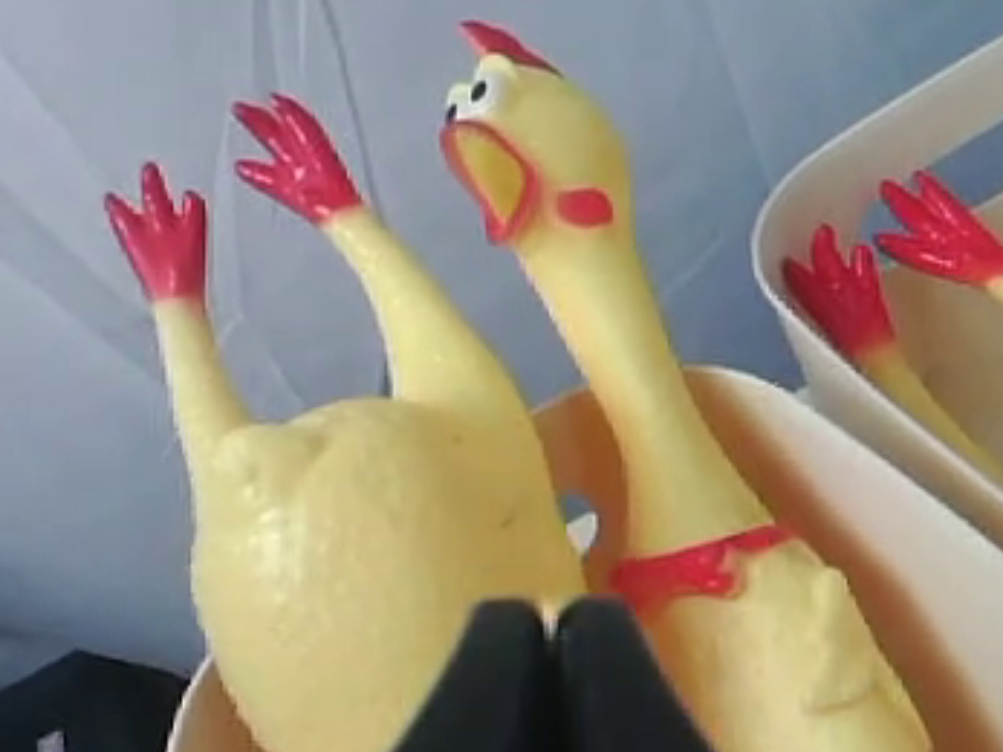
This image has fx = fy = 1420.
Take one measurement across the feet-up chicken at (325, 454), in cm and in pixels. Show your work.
Physical size ≈ 8.0 cm
Edge pixels: (191, 506), (512, 382)
Apparent size = √((512 − 191)² + (506 − 382)²) = 344 px
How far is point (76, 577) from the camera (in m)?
0.695
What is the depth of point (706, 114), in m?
0.634
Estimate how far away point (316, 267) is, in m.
0.612
